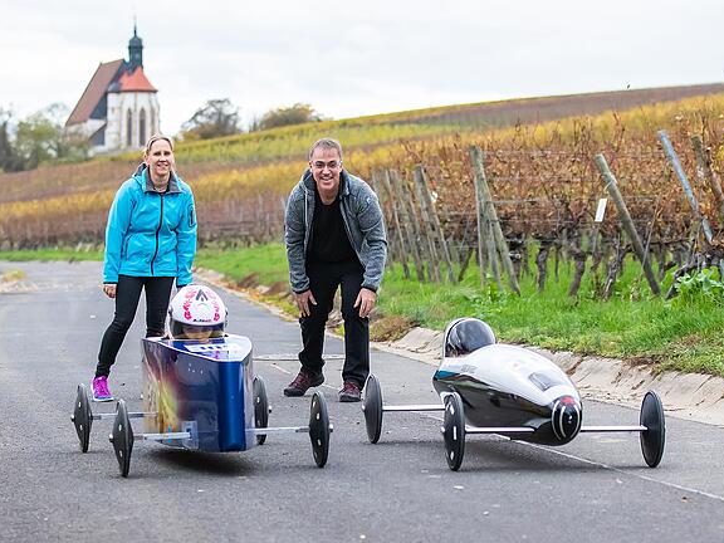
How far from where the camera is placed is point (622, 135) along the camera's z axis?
2416 centimetres

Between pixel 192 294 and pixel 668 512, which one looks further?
pixel 192 294

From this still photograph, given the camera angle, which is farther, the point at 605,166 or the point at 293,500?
the point at 605,166

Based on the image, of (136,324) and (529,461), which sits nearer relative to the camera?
(529,461)

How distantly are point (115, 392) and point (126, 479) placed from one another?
4961 mm

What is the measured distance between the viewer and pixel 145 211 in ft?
39.6

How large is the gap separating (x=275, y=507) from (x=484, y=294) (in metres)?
13.9

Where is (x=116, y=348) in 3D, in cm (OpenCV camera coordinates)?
(-193, 61, 1226)

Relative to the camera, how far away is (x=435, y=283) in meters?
26.8

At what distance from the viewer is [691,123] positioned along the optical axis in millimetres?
20116

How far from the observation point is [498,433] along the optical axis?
897cm

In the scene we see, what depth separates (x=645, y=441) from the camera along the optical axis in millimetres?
8940

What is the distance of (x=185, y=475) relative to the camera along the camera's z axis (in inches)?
351

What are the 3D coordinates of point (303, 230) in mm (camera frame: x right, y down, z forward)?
(-478, -334, 12773)

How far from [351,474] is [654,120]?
4263 centimetres

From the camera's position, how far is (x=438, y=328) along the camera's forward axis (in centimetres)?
1935

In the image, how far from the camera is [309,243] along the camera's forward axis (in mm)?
12820

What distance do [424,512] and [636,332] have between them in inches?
292

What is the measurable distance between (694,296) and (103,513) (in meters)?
9.23

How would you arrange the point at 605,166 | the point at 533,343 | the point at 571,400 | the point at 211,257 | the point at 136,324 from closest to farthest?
the point at 571,400 → the point at 533,343 → the point at 605,166 → the point at 136,324 → the point at 211,257

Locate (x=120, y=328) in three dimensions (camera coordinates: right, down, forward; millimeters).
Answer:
(-1897, 448, 12255)

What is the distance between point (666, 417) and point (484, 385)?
8.35ft

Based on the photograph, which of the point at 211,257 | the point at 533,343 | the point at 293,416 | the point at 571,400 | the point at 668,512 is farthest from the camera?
the point at 211,257
